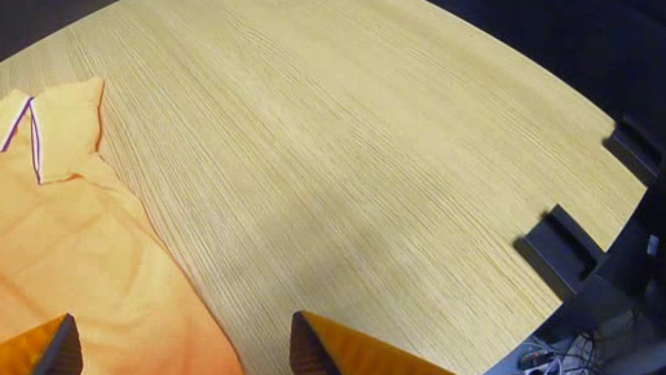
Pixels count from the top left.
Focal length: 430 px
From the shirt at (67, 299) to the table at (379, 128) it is 0.295 m.
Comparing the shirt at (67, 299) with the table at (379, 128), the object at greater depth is the table.
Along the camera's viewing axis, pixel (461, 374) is 0.238 m out.
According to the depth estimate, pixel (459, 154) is 0.336 m from the camera.
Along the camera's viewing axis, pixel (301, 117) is 0.364 m out.
